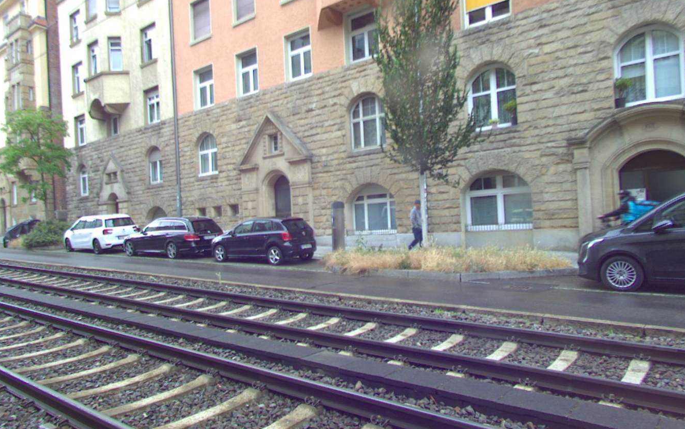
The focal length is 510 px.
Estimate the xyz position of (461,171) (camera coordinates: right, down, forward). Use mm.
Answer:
(3755, -1343, 16584)

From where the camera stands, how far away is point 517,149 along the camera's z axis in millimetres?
15571

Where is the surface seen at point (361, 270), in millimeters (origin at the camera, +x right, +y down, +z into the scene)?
(471, 1388, 13061)

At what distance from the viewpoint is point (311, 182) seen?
66.7 ft

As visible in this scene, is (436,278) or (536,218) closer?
(436,278)

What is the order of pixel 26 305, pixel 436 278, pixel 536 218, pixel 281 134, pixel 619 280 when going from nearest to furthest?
pixel 26 305 → pixel 619 280 → pixel 436 278 → pixel 536 218 → pixel 281 134

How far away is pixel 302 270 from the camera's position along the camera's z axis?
47.6 feet

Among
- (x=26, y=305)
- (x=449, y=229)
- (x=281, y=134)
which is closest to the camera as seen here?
(x=26, y=305)

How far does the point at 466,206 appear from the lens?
17.0m

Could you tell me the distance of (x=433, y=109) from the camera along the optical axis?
12.5 meters

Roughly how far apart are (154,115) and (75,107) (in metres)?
9.03

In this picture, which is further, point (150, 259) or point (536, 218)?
point (150, 259)

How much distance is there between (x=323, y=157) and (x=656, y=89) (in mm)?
10789

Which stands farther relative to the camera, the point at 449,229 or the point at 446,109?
the point at 449,229

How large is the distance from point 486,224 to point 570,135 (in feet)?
11.5

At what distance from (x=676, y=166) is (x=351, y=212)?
10.2 meters

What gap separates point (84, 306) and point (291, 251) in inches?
295

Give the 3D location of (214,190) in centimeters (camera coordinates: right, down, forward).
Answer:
(-609, -111, 2400)

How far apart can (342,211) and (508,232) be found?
5.14 meters

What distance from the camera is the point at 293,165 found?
20627 mm

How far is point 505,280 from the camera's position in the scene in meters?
11.4

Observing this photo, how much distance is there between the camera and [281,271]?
47.4ft

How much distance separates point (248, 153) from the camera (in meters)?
22.2
